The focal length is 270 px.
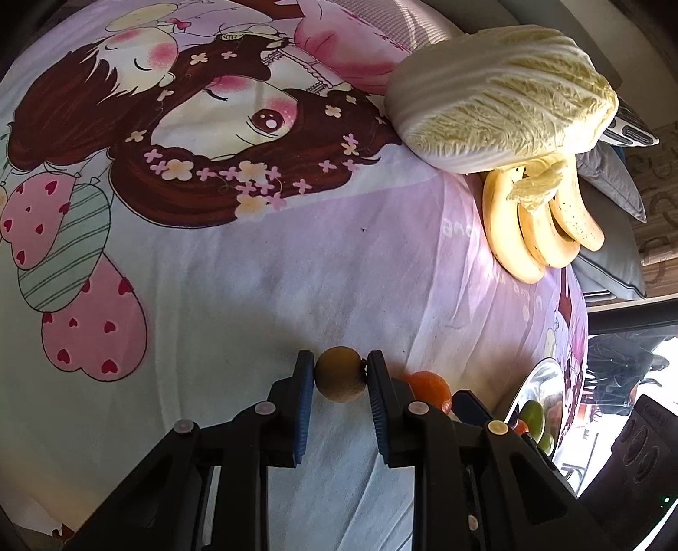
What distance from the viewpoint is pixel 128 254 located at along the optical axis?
97 mm

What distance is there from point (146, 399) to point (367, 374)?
10.6 cm

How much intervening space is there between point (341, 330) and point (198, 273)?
3.13 inches

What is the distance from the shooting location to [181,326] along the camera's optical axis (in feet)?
0.343

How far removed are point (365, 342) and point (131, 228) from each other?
14.0cm

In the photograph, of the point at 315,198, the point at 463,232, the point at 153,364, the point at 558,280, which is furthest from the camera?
the point at 558,280

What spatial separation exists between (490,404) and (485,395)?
0.014 meters

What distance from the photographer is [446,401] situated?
130 mm

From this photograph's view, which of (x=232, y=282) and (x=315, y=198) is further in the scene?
(x=315, y=198)

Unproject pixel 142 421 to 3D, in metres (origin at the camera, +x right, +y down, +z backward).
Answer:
(-0.092, 0.066, -0.085)

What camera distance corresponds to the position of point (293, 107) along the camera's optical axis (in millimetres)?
151

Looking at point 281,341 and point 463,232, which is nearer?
point 281,341

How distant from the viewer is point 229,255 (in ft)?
0.398

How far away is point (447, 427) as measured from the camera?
65mm

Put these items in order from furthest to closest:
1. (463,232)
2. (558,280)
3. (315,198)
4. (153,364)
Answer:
(558,280) → (463,232) → (315,198) → (153,364)

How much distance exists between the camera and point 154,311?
0.099 metres

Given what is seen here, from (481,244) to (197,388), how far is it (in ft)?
0.783

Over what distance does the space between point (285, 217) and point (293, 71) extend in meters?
0.125

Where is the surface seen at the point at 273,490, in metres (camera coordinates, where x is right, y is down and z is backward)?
(-0.035, 0.114, -0.104)

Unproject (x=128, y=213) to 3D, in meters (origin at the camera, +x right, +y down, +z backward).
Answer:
(-0.105, -0.033, -0.100)

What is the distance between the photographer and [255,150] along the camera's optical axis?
0.448 feet

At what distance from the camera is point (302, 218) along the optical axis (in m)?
0.142

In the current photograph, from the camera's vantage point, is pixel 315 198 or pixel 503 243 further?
pixel 503 243
